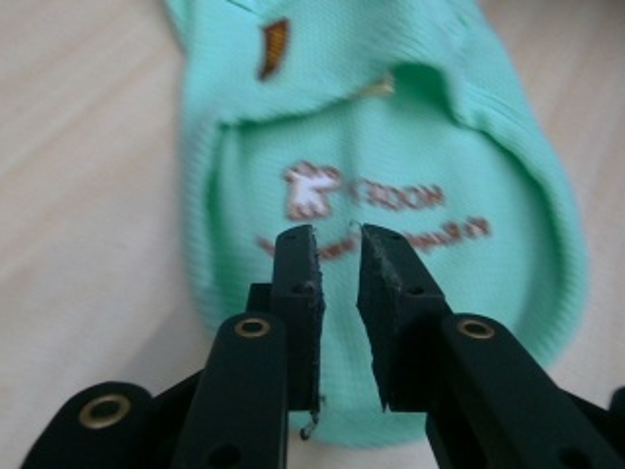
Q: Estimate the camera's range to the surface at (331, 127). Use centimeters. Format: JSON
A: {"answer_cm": 16.6}
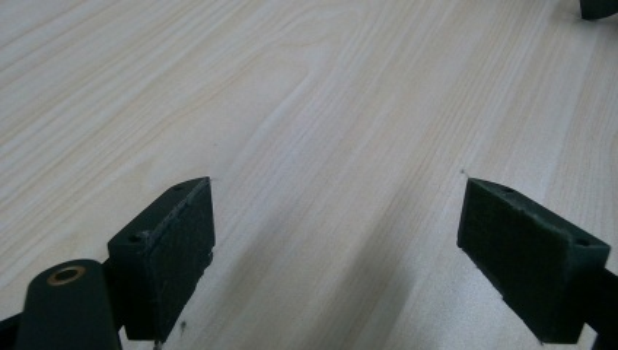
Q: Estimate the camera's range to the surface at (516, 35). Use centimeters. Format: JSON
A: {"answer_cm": 18.3}
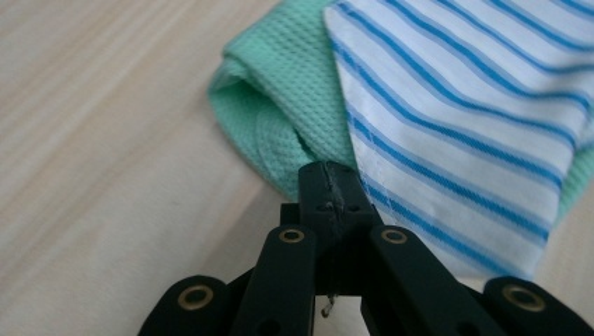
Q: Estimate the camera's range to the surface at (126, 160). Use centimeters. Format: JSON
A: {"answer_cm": 11.6}
